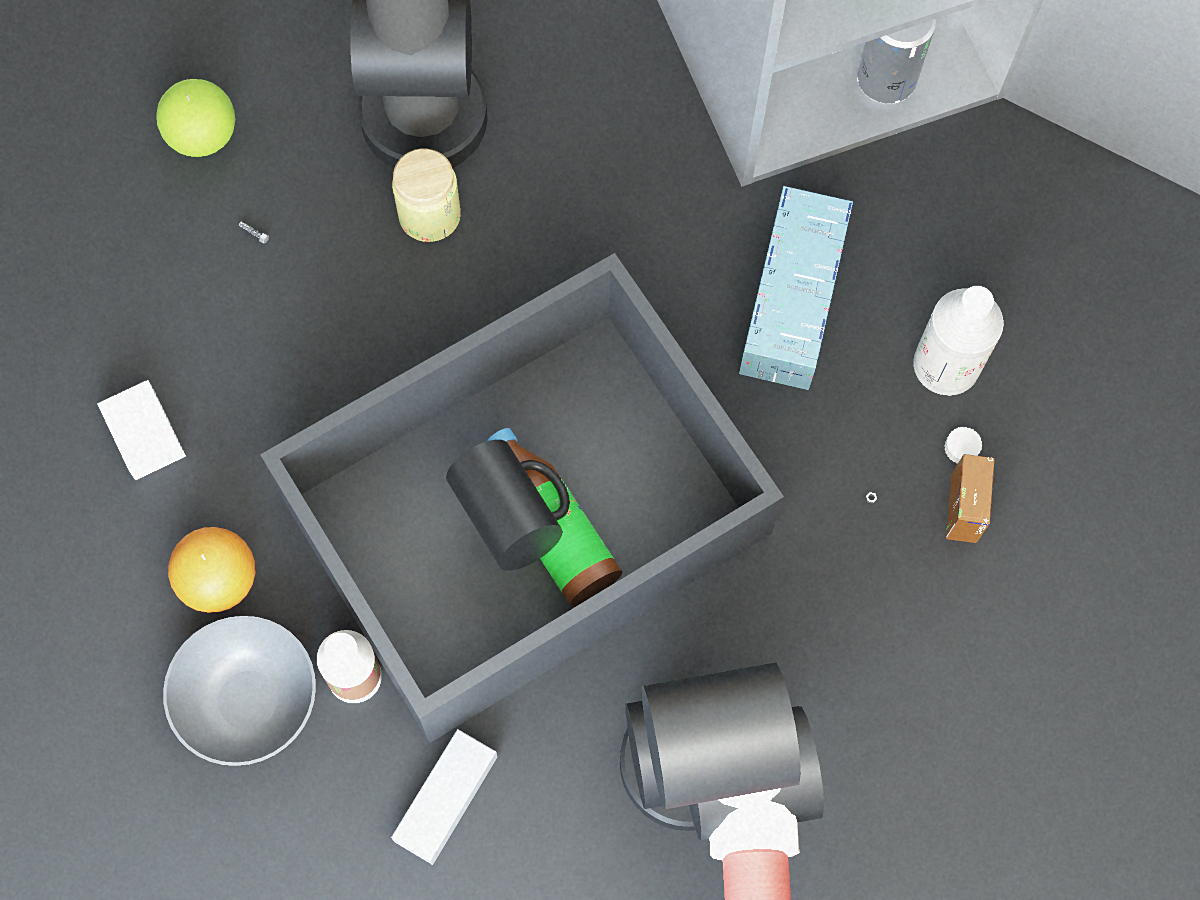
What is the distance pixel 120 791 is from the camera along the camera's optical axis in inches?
71.00

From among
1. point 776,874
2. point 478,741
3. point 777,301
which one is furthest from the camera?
point 777,301

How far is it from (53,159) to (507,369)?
554 mm

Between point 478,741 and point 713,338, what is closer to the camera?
point 478,741

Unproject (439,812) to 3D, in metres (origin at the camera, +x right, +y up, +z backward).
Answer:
(-0.151, -0.341, -1.768)

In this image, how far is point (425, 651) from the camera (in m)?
1.849

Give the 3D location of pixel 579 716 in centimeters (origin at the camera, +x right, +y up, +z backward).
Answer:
(-2.0, -26.0, -183.2)

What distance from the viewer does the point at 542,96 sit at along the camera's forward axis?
2.060 meters

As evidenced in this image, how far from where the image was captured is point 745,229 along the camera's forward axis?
2.009 metres

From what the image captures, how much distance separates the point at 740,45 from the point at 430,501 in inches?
21.56

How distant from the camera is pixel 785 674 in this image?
184.8 cm

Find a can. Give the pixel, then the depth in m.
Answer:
[894, 63], 1.966 m

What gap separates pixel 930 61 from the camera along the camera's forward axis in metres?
2.066

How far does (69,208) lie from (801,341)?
2.599 feet

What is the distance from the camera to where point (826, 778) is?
1815mm

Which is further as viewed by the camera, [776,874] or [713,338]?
[713,338]

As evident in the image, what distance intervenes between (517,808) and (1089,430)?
700 millimetres

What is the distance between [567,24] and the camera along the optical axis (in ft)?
6.860
